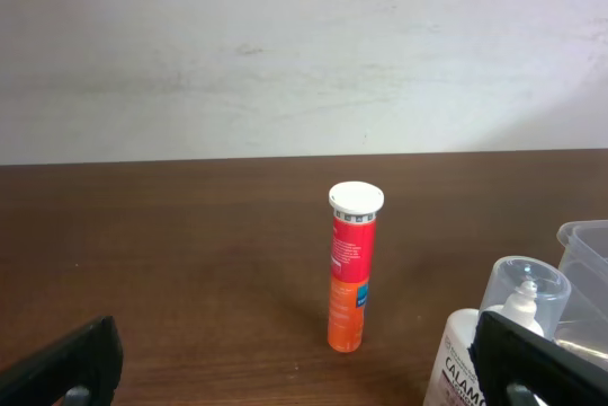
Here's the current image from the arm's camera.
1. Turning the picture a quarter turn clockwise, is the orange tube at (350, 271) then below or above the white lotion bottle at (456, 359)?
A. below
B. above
B.
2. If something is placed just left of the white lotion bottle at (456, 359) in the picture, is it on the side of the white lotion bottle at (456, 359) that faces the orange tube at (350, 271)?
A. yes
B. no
A.
